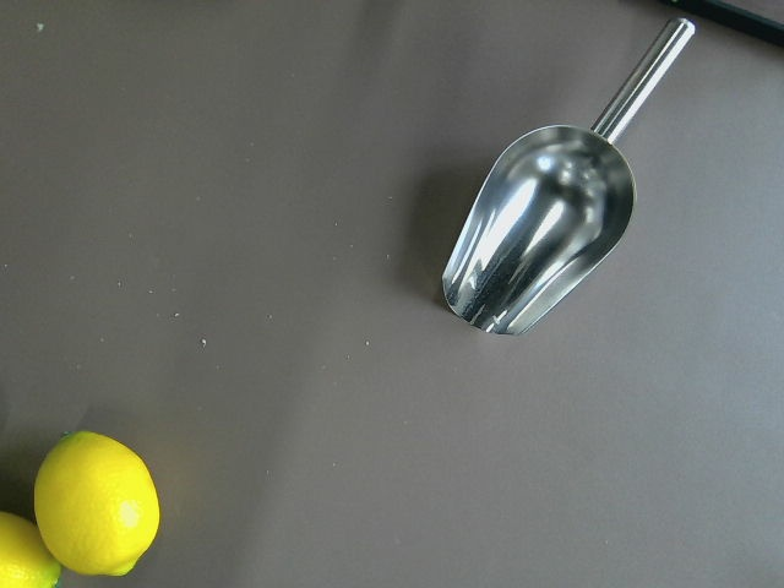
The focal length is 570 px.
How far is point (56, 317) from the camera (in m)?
0.391
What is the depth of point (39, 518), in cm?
33.3
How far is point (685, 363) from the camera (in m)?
0.409
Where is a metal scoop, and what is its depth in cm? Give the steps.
Position in the image: (554, 205)
Edge pixels: (518, 139), (634, 201)
Size in pixels = sqrt((634 - 518)^2 + (201 - 139)^2) = 132 px
True size: about 8.5 cm
Depth = focal length * true size / size in pixels = 570 * 8.5 / 132 = 36.7 cm
